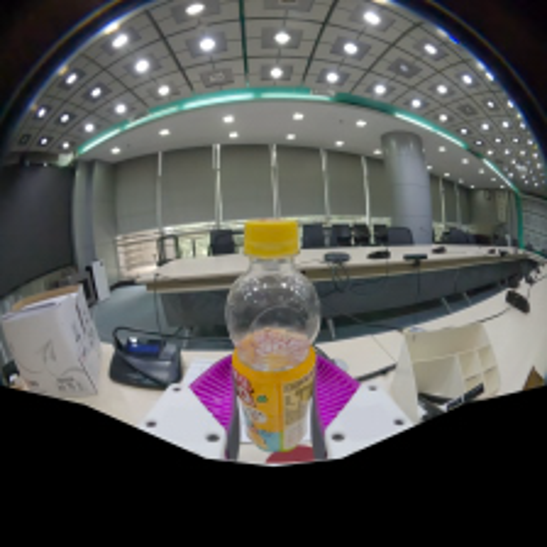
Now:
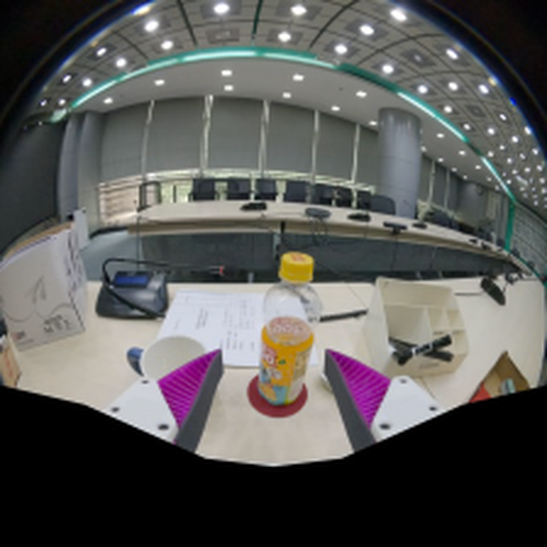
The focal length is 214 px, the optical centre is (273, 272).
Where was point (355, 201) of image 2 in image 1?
[372, 237]
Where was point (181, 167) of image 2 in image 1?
[198, 220]
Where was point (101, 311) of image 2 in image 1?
[114, 376]
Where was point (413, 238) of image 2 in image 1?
[435, 265]
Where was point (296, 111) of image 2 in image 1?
[302, 152]
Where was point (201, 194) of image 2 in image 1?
[219, 246]
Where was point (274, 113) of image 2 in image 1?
[282, 157]
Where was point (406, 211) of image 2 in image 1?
[424, 237]
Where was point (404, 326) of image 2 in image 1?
[434, 378]
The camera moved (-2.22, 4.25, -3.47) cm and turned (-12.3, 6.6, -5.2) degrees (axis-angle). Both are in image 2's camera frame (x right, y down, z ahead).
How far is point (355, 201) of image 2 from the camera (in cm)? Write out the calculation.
Match in image 1: (372, 237)
Lens distortion: too large to triangulate
Depth by eye ≈ 558.3 cm
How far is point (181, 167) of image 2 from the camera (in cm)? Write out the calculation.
Match in image 1: (198, 220)
Lens distortion: too large to triangulate
Depth by eye ≈ 400.8 cm
